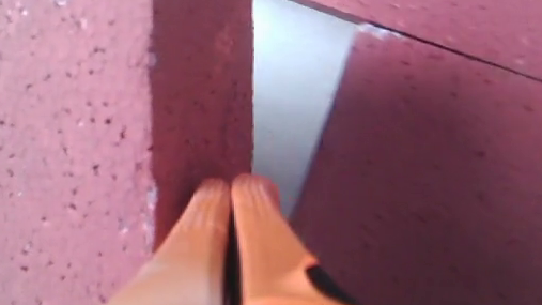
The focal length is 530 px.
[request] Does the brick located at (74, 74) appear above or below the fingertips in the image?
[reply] above
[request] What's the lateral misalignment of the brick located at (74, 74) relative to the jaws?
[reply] left by 1.3 in
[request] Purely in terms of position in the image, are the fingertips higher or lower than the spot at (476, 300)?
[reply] higher
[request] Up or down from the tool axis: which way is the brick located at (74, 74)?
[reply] up
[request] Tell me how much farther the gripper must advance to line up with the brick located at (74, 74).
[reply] 0.2 in
